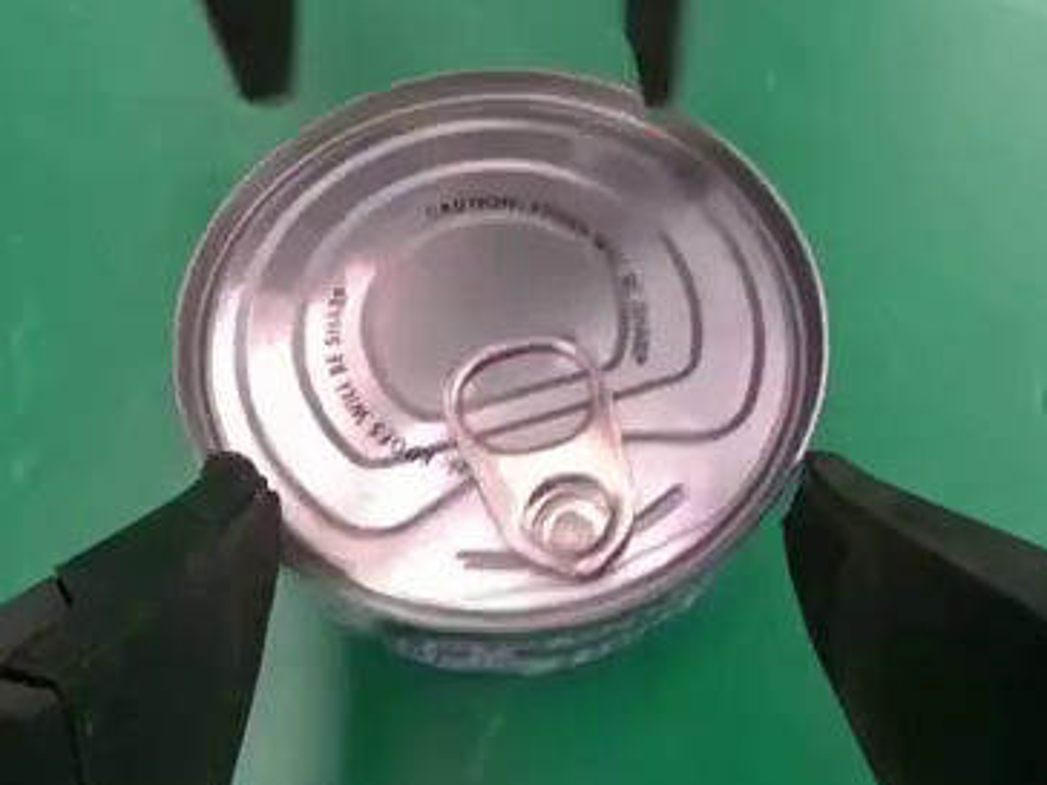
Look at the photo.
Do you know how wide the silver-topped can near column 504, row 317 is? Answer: Maybe 3.1 inches.
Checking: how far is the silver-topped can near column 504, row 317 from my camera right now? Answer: It's 4.8 inches away.
